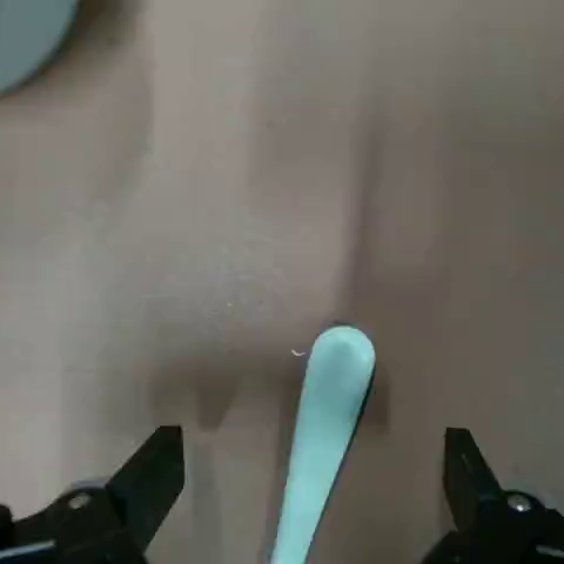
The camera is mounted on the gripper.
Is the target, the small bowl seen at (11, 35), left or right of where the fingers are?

To line up with the small bowl seen at (11, 35), the gripper must shift left.

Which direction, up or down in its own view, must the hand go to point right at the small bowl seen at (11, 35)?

Pointing the TCP at the small bowl seen at (11, 35) means moving it in the image up.

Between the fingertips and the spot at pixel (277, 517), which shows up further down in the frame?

The spot at pixel (277, 517) is further down in the frame.

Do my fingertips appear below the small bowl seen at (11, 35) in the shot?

Yes.

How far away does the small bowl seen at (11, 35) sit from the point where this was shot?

By my estimate, the small bowl seen at (11, 35) is 11.9 centimeters from the camera.

